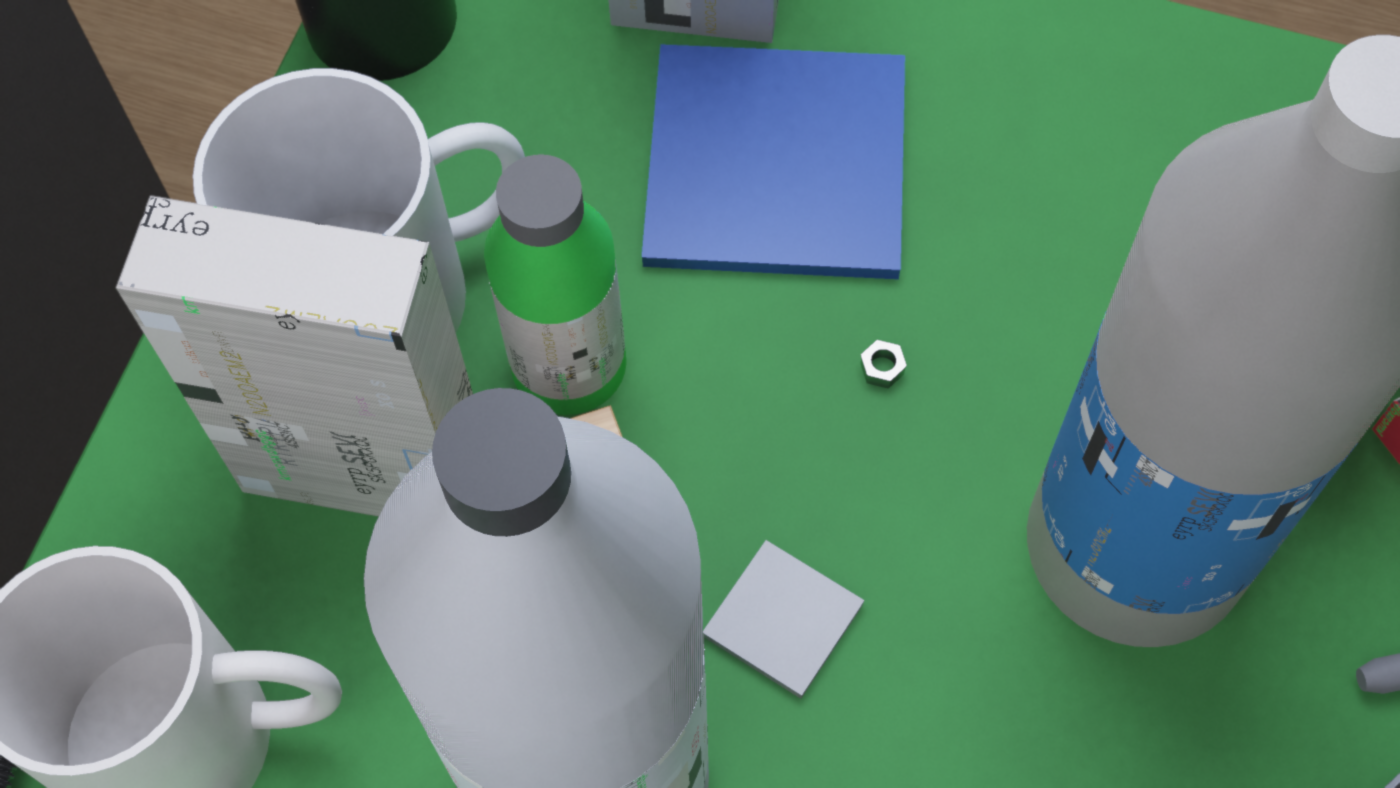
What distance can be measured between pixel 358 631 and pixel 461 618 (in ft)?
0.943

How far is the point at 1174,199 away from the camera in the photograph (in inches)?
20.54

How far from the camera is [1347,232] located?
479mm

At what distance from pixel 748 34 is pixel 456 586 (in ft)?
1.475

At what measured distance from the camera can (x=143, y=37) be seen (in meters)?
1.694

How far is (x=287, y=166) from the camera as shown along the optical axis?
755 millimetres

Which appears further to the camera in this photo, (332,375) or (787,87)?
(787,87)

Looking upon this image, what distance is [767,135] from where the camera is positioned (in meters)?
0.810

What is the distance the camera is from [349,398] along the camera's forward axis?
0.640m

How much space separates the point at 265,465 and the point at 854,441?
23.3 centimetres

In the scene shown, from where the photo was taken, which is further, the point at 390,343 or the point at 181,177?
the point at 181,177

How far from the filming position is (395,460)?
0.685 meters

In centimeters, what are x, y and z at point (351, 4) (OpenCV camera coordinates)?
(-14.6, -16.4, 78.5)

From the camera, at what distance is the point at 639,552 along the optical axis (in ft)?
1.516

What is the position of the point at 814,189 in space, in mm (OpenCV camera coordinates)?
(49, -87, 798)

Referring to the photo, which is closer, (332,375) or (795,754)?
(332,375)

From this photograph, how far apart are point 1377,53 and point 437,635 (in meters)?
0.272
